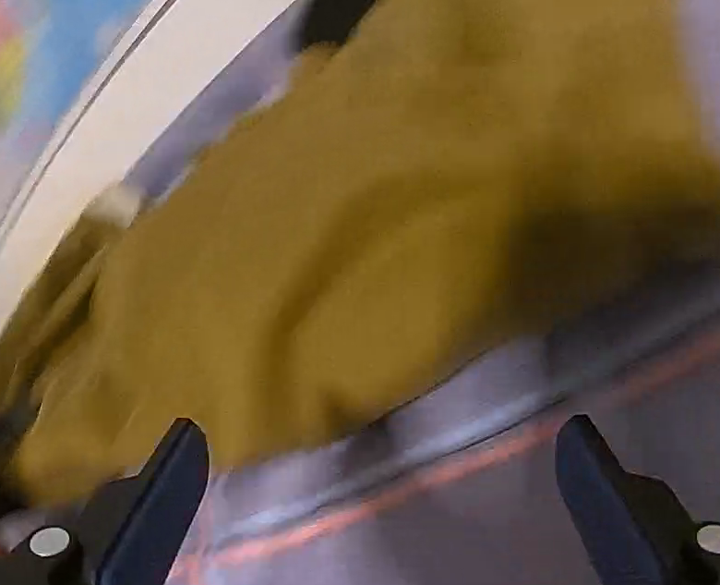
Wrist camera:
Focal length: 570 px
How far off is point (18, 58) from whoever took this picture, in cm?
Estimated at 48.9 cm.

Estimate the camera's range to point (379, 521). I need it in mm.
I'd say 152 mm.

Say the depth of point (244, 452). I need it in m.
Looks like 0.183 m.

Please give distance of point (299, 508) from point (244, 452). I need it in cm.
roughly 2.7 cm

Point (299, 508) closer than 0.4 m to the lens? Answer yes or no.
yes

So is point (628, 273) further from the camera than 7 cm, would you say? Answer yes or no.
yes

